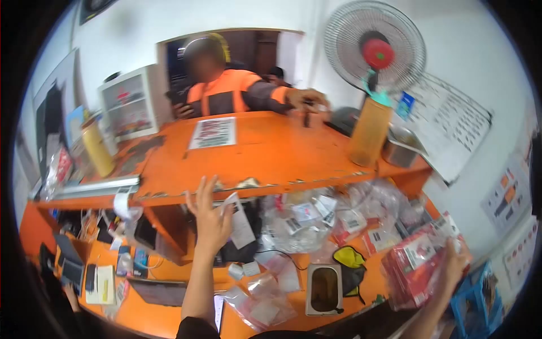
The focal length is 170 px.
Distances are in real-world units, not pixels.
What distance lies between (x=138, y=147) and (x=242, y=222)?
0.482 meters

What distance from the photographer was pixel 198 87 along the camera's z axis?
768mm

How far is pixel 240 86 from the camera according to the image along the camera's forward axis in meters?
0.753

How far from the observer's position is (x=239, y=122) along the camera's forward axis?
61.8cm

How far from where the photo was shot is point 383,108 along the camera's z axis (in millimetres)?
359

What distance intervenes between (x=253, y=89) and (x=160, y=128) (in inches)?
17.36

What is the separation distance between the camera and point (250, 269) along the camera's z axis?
1.868ft

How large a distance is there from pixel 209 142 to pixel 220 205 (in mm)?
274

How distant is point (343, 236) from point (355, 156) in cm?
34.8

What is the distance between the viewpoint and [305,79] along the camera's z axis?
66.7 cm

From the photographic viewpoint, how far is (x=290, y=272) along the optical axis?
58.2 centimetres

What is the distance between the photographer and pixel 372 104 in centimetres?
36.2

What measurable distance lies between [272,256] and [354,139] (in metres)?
0.506

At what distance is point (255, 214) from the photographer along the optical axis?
2.162 ft

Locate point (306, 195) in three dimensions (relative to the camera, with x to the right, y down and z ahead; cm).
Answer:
(9.0, 6.4, 59.2)

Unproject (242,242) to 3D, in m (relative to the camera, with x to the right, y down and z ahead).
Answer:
(-0.096, 0.169, 0.418)

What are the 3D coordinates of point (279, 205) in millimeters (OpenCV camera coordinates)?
(-2, 95, 569)

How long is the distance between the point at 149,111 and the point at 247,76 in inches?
18.78
